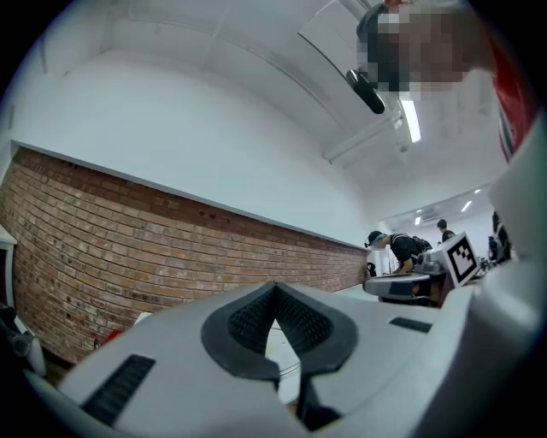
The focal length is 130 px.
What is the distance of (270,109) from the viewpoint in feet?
4.951

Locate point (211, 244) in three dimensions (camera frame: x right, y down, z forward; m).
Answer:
(-0.429, 0.173, 0.838)

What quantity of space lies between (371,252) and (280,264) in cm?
267.9

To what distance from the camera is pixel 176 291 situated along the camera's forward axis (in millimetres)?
625

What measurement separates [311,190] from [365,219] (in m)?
2.094

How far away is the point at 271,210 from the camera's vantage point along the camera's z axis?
1.056 metres

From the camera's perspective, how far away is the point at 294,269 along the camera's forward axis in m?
1.220

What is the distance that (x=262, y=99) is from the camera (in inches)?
58.46

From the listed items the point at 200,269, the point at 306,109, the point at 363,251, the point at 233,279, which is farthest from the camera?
the point at 363,251

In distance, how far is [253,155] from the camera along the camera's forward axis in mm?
1092

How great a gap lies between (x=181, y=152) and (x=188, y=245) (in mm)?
625

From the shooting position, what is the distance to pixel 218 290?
0.776 m

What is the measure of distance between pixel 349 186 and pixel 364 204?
0.884 metres

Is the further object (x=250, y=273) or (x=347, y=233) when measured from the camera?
(x=347, y=233)

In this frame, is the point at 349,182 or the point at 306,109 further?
the point at 349,182

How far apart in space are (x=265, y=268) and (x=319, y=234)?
72.7 centimetres

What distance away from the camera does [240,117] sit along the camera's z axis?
1124mm

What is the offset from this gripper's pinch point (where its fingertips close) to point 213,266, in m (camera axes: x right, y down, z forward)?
(-0.417, 0.267, 0.695)

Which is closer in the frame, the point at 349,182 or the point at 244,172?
the point at 244,172

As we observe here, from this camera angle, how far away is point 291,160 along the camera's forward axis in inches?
56.01

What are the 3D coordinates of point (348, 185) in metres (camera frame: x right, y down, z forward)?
(1.566, -0.717, 2.456)

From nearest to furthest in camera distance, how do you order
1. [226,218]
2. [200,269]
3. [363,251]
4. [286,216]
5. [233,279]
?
[200,269] → [233,279] → [226,218] → [286,216] → [363,251]

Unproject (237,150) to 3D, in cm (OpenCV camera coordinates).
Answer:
(-30.8, -58.6, 99.8)

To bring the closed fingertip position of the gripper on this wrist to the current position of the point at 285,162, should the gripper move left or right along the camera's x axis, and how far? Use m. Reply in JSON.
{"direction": "right", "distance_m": 0.116}

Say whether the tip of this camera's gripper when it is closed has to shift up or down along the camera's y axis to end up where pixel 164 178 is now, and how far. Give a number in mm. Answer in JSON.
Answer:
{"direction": "up", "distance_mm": 300}

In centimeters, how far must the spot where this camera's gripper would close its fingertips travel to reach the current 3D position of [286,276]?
115.0

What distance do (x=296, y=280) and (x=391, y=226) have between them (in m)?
3.613
